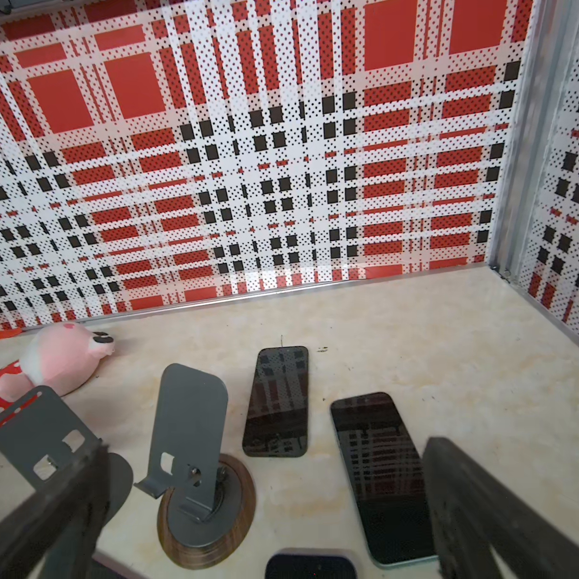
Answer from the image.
How far into the scene is the phone @ (276,417), counting from the camera? 37.3 centimeters from the camera.
how much the gripper must go left-right, up-down and front-back for touching the wood-rimmed disc @ (192,558)? To get to the wood-rimmed disc @ (192,558): 6.1 centimeters to the left, 22.9 centimeters down and 8.5 centimeters forward.
how far sideways is the phone @ (276,417) from the tool tip Something like 1.3 centimeters to the right.
